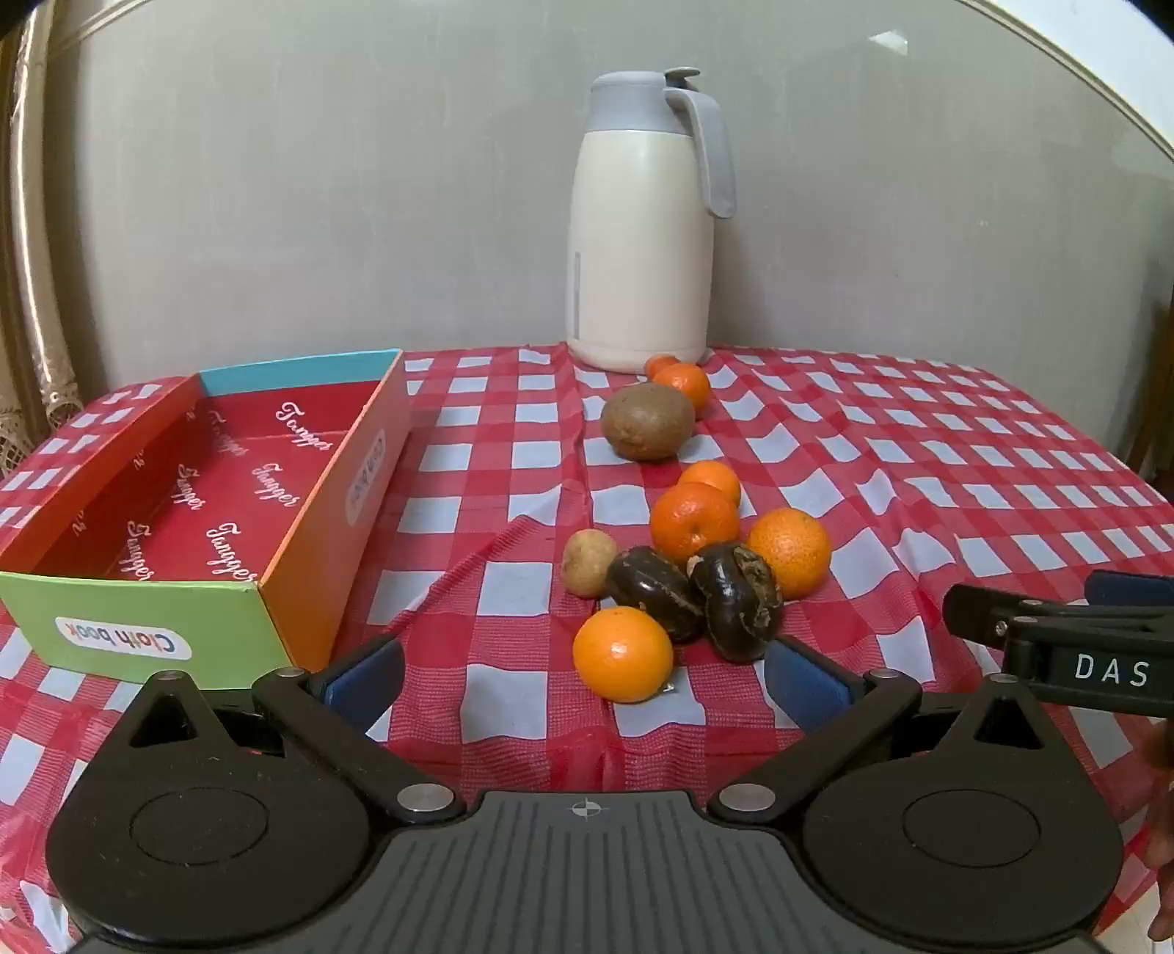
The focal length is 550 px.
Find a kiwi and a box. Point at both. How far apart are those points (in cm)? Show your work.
Kiwi: pixel (646, 422), depth ≈ 31.3 cm
Box: pixel (193, 521), depth ≈ 26.4 cm
Offset in the image plane ≈ 27.1 cm
Depth offset = 31.3 - 26.4 = 4.9 cm
Total distance = √(offset in the image plane² + depth offset²) = √(27.1² + 4.9²) = 27.5 cm
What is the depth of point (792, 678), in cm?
12.2
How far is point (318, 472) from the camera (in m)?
0.315
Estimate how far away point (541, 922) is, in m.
0.041
